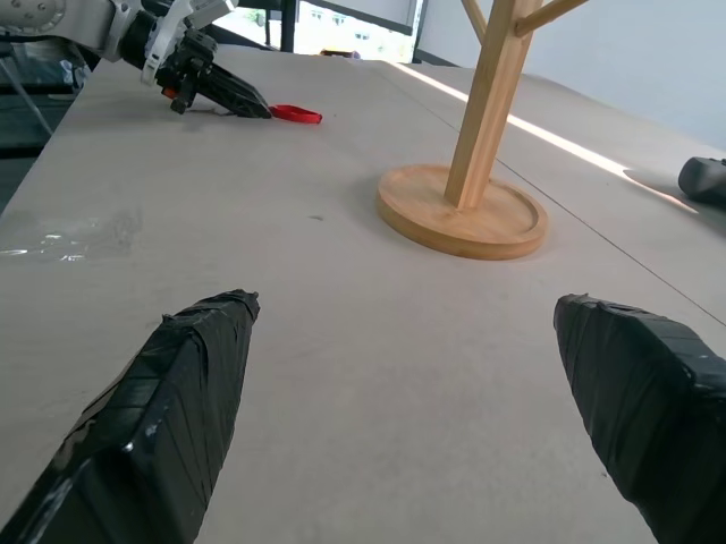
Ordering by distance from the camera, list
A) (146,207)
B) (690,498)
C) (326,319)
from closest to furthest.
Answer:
(690,498) → (326,319) → (146,207)

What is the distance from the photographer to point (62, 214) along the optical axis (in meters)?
0.275

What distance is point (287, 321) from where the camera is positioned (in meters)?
0.220

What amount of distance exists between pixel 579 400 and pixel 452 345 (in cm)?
13.0

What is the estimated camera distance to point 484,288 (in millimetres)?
264

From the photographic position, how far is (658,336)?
7.1 cm

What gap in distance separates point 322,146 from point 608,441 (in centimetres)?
37.8

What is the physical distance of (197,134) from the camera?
0.405 m

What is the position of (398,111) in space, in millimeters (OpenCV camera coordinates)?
(52, -198, 553)

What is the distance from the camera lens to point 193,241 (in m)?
0.265

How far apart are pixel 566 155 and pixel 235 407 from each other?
0.513 m

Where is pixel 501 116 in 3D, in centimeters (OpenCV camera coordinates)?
(9.3, -10.0, 28.7)

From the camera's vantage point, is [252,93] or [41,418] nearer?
[41,418]

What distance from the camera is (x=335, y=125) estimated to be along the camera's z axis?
473mm

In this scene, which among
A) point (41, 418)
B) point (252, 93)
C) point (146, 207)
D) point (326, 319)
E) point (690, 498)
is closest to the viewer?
point (690, 498)

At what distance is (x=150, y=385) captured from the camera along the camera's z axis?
0.062 m

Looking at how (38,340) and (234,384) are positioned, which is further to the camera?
(38,340)

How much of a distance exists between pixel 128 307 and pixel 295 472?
118 mm

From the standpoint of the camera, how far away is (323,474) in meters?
0.157

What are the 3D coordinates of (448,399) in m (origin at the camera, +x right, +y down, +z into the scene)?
(0.040, 0.055, 0.192)

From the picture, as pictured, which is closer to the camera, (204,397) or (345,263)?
(204,397)

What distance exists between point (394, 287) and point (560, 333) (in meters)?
0.157

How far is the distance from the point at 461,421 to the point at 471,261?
12.7cm
